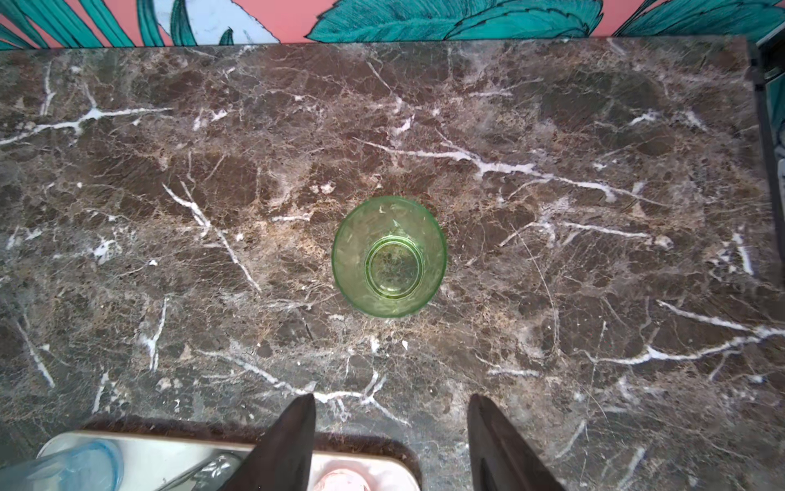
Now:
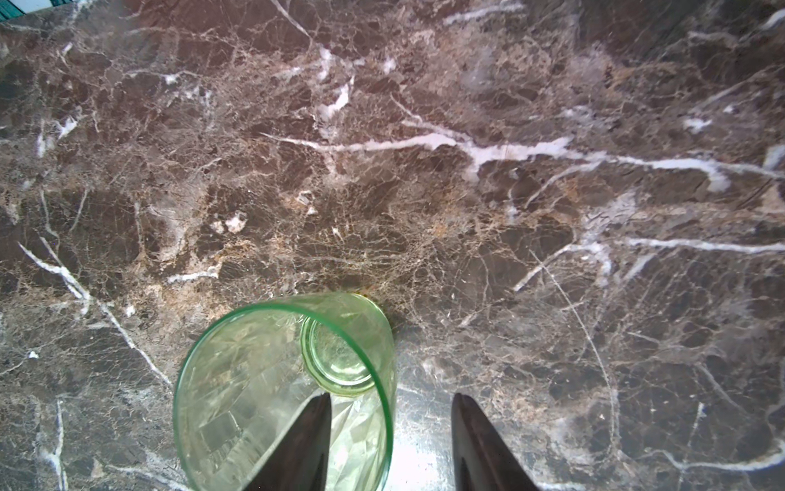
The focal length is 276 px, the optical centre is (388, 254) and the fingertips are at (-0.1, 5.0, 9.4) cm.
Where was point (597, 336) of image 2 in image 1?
[547, 277]
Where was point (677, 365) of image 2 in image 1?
[591, 298]
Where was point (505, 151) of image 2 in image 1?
[498, 166]
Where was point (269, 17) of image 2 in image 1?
[367, 75]
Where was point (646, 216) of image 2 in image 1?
[574, 211]
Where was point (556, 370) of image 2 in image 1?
[523, 296]
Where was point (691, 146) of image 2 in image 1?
[596, 177]
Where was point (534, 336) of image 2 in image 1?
[510, 274]
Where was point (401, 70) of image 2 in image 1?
[442, 115]
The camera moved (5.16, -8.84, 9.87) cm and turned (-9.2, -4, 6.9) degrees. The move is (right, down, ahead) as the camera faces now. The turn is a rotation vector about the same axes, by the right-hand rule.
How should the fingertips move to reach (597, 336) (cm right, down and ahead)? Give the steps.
Match in image 1: (547, 277)
Lens distortion: small
Corrected for the turn = (547, 277) rotated by (9.2, 4, -6.9) degrees = (574, 211)
Shift in y = 211 - 336 = -125 px
Pixels from centre = 211 - 254 = -43 px
Depth = (focal length * move down - pixels from centre * move ahead) / shift = (276 * (-8.84) - (-43) * 9.87) / (-125) = (-2439.84 - (-424.41)) / (-125) = -2015.43 / (-125) = 16.1 cm
Right of the camera: about 12.2 cm
Down from the camera: about 4.5 cm
From the fingertips = (right, down, depth) - fingertips = (12.2, 4.5, 16.1) - (-0.1, 5.0, 9.4) = (12.3, -0.5, 6.7) cm
Between the fingers? no
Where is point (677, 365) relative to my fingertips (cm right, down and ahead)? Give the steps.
Match in image 1: (591, 298)
Lens distortion: small
Corrected for the turn = (591, 298) rotated by (9.2, 4, -6.9) degrees = (622, 228)
Shift in y = 228 - 365 = -137 px
Pixels from centre = 228 - 254 = -26 px
Depth = (focal length * move down - pixels from centre * move ahead) / shift = (276 * (-8.84) - (-26) * 9.87) / (-137) = (-2439.84 - (-256.62)) / (-137) = -2183.22 / (-137) = 15.9 cm
Right of the camera: about 16.7 cm
Down from the camera: about 6.0 cm
From the fingertips = (right, down, depth) - fingertips = (16.7, 6.0, 15.9) - (-0.1, 5.0, 9.4) = (16.8, 1.0, 6.5) cm
Between the fingers? no
